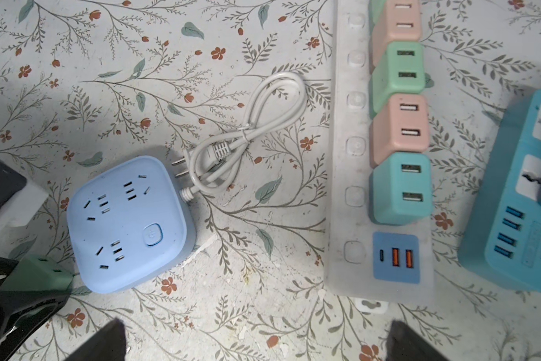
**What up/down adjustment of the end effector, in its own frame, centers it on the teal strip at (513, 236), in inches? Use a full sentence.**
For the arm to point straight at the teal strip at (513, 236), its up/down shift in gripper coordinates is 1.4 inches down.

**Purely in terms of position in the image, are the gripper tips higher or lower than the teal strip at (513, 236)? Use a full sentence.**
The gripper tips are lower in the image.

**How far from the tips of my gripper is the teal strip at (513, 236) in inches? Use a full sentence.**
The distance separating the teal strip at (513, 236) from the fingertips is 8.8 inches.

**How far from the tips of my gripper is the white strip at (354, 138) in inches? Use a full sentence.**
The distance separating the white strip at (354, 138) from the fingertips is 7.2 inches.

